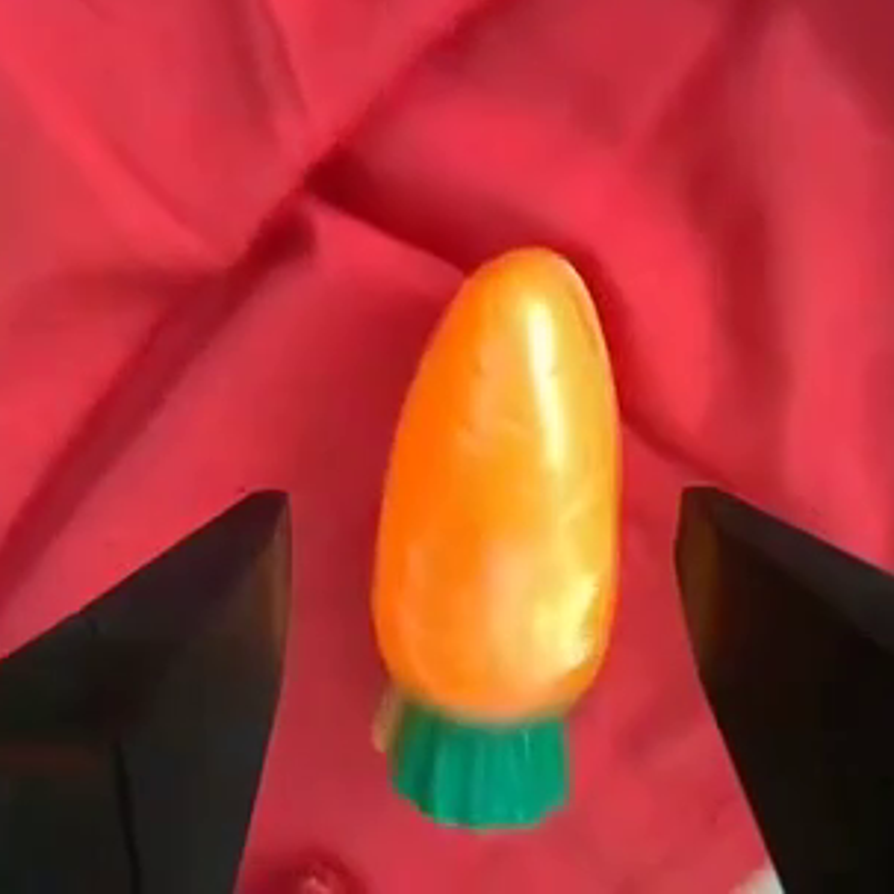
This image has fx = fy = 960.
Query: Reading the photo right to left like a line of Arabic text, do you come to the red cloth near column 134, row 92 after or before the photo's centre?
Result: After.
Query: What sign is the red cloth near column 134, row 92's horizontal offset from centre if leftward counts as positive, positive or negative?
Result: Positive.
